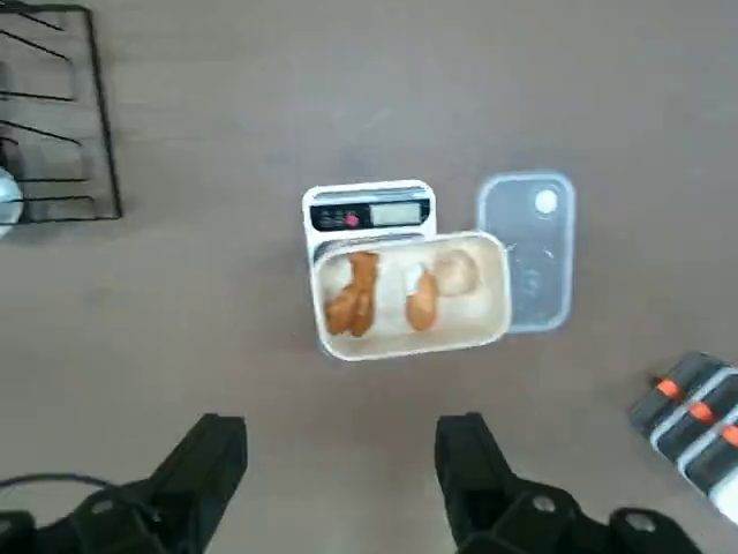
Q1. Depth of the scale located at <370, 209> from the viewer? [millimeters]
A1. 512 mm

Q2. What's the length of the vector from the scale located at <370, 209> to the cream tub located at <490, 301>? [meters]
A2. 0.169 m

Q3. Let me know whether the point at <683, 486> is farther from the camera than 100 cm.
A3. nope

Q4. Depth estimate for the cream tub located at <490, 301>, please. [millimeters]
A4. 480 mm

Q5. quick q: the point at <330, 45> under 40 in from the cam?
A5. yep

